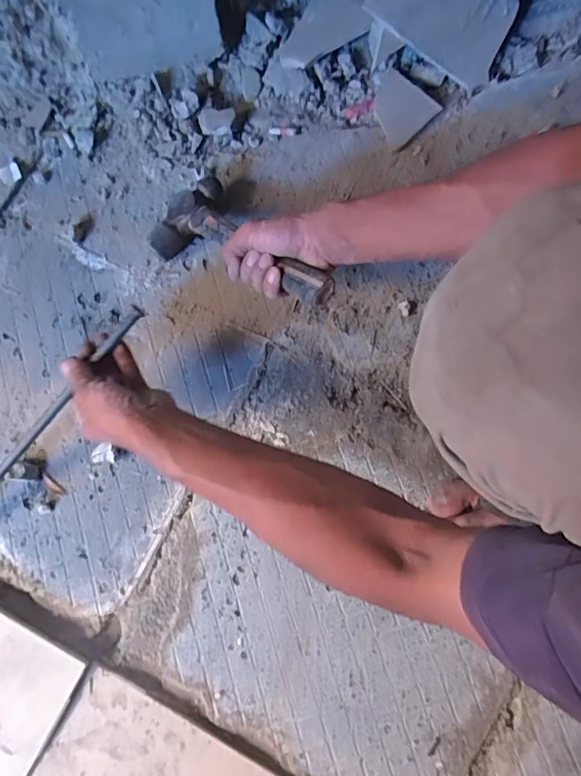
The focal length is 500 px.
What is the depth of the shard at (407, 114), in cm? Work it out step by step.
Opposite edges: (381, 75), (429, 122)
Real size parallel to the image plane ≈ 8.9 cm
Apparent size = √((429 − 381)² + (122 − 75)²) = 67 px
Depth = focal length × real size ÷ apparent size = 500 × 8.9 ÷ 67 = 66.4 cm
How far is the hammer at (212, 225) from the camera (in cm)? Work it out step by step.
Opposite edges: (182, 191), (321, 306)
Real size parallel to the image plane ≈ 20.0 cm
Apparent size = √((321 − 182)² + (306 − 191)²) = 180 px
Depth = focal length × real size ÷ apparent size = 500 × 20.0 ÷ 180 = 55.6 cm
